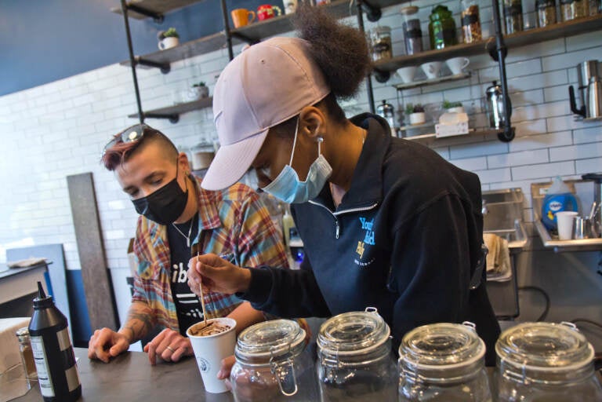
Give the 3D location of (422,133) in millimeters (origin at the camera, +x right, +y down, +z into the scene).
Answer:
(994, -557, 3537)

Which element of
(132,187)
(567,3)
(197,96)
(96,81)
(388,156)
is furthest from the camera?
(96,81)

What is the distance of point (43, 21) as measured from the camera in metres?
5.02

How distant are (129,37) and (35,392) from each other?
3.63 metres

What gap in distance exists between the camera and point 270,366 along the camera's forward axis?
823 mm

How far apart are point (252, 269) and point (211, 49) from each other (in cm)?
339

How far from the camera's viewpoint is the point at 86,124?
4973mm

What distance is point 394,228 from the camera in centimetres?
105

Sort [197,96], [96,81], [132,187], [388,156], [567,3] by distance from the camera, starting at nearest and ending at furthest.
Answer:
[388,156] → [132,187] → [567,3] → [197,96] → [96,81]

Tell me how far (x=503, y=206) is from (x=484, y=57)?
3.78 feet

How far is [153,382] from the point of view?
4.01 feet

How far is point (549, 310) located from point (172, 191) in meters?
3.07

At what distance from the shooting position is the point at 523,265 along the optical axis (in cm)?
341

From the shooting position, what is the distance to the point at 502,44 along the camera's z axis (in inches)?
116

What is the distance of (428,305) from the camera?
38.8 inches

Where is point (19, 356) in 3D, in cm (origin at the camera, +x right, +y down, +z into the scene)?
(-99, 54, 151)

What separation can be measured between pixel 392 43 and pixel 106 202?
11.7ft

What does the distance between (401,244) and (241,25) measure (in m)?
3.22

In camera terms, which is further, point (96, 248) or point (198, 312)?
point (96, 248)

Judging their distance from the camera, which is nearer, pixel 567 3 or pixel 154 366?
pixel 154 366

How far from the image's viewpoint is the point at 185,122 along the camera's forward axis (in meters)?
4.53

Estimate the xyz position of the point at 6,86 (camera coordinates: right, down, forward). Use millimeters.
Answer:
(-3673, -1423, 5375)

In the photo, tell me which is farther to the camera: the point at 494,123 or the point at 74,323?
the point at 74,323
